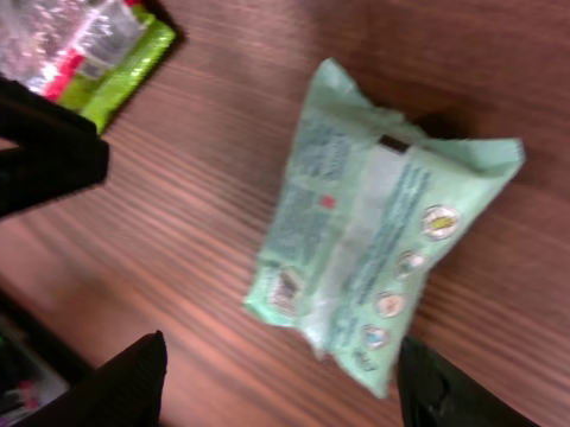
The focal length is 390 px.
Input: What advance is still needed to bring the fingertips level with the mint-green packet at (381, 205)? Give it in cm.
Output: About 5.4 cm along the axis.
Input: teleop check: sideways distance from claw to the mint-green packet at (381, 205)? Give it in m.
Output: 0.035 m to the right, more or less.
